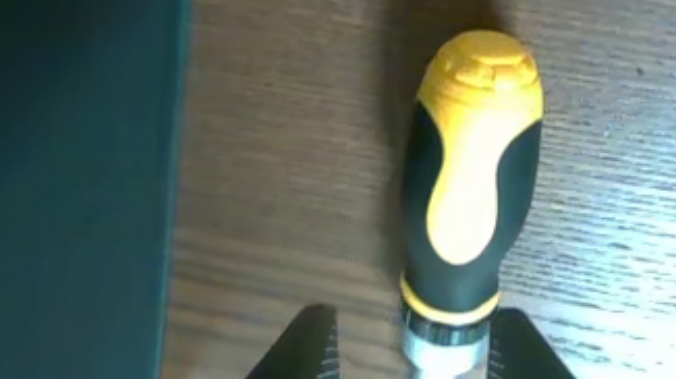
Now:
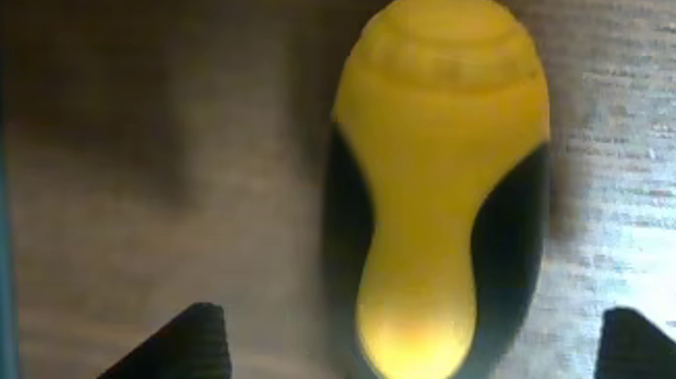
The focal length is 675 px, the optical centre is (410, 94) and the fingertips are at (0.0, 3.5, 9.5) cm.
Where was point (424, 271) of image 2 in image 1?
[468, 192]
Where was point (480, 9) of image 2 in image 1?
[506, 44]
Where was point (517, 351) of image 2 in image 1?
[515, 260]
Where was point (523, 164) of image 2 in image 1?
[527, 134]
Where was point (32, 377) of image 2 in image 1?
[179, 275]
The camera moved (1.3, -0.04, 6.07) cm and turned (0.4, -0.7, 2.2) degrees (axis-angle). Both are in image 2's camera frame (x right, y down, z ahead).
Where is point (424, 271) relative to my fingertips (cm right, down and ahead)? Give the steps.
In image 1: (468, 192)
Lens distortion: small
Corrected for the turn = (468, 192) rotated by (-0.4, 0.7, -2.2) degrees = (480, 194)
Disparity in y = 194 - 271 = -77 px
Pixels from centre = 194 - 94 = 100 px
Depth = (focal length × move down - pixels from centre × move ahead) / disparity = (675 × (-0.04) - 100 × 6.07) / (-77) = (-27 - 607) / (-77) = -634 / (-77) = 8.2 cm
Right of the camera = (x - centre x) × depth / focal length = (424 - 410) × 8.2 / 675 = 0.2 cm
Down from the camera = (y - centre y) × depth / focal length = (271 - 94) × 8.2 / 675 = 2.2 cm
From the fingertips = (right, down, depth) - fingertips = (0.2, 2.2, 8.2) - (0.0, 3.5, 9.5) = (0.2, -1.3, -1.3) cm
If I closed now, would that point be between the fingertips? maybe
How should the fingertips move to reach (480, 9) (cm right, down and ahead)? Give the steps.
In image 1: (506, 44)
Lens distortion: small
Corrected for the turn = (506, 44) rotated by (-0.4, 0.7, -2.2) degrees = (512, 45)
Disparity in y = 45 - 9 = 36 px
Pixels from centre = 45 - 94 = -49 px
Depth = (focal length × move down - pixels from centre × move ahead) / disparity = (675 × (-0.04) - (-49) × 6.07) / 36 = (-27 - (-297.43)) / 36 = 270.43 / 36 = 7.5 cm
Right of the camera = (x - centre x) × depth / focal length = (480 - 410) × 7.5 / 675 = 0.8 cm
Down from the camera = (y - centre y) × depth / focal length = (9 - 94) × 7.5 / 675 = -0.9 cm
From the fingertips = (right, down, depth) - fingertips = (0.8, -0.9, 7.5) - (0.0, 3.5, 9.5) = (0.8, -4.4, -2.0) cm
If I closed now, would that point be between the fingertips? no
